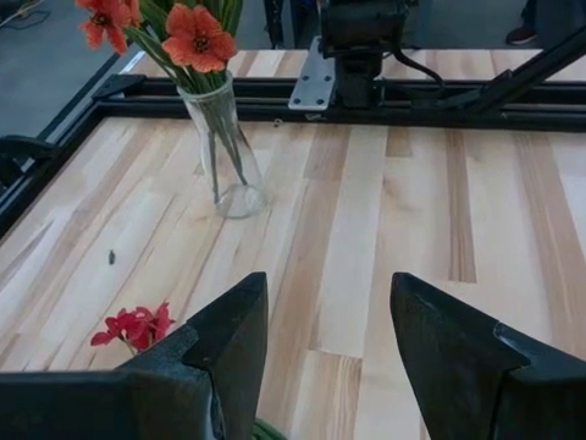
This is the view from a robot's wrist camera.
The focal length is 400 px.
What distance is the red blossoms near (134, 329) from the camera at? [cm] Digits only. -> 30.7
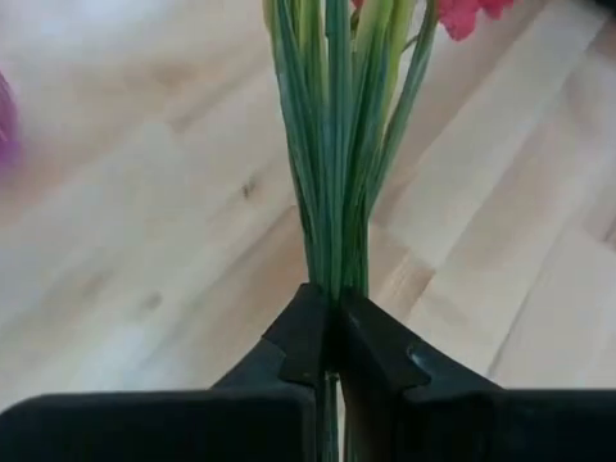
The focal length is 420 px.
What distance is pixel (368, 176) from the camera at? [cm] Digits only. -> 11.0
